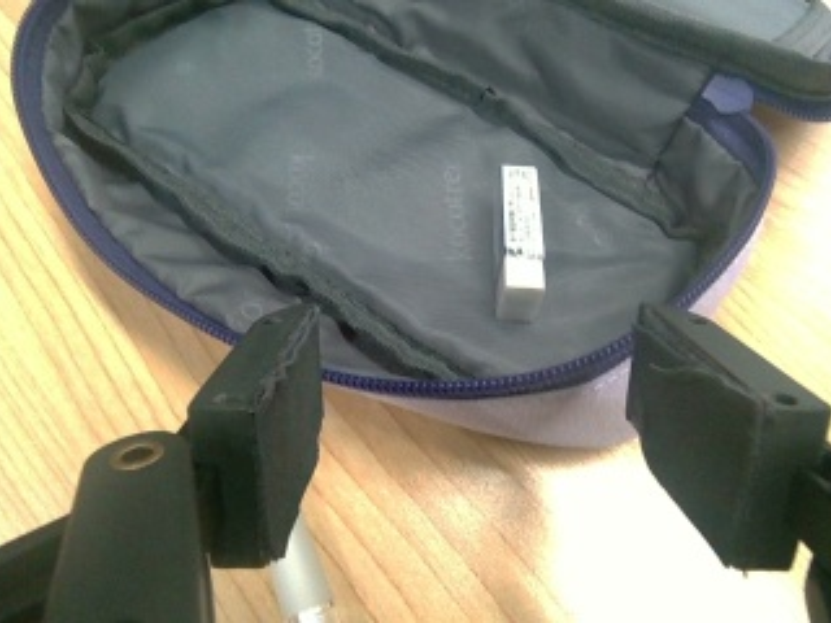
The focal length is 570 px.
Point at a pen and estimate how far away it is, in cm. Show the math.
Position in the image: (302, 587)
Edge pixels: (272, 584), (321, 567)
Span in the image = √((321 − 272)² + (584 − 567)²) = 52 px
Actual span ≈ 1.2 cm
Distance from the camera = focal length × actual span ÷ span in the image = 570 × 1.2 ÷ 52 = 13.2 cm
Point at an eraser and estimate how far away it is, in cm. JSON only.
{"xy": [520, 242], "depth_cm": 15.0}
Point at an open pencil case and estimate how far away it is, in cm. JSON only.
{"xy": [307, 144], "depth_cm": 18.7}
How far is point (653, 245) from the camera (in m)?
0.173
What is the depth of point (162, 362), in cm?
16.1
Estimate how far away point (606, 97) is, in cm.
18.2
